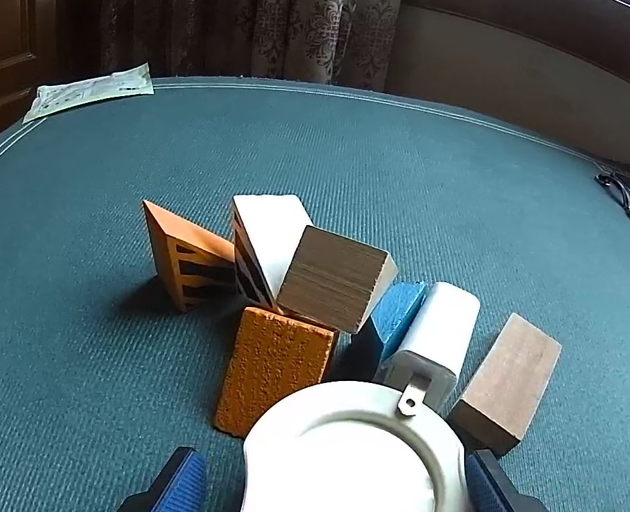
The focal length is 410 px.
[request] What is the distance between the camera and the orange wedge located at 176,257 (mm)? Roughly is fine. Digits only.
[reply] 146
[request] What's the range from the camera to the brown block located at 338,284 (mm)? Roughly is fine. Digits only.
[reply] 129
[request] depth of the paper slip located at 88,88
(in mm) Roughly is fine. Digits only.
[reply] 398
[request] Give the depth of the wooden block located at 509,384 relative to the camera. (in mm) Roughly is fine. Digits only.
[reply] 134
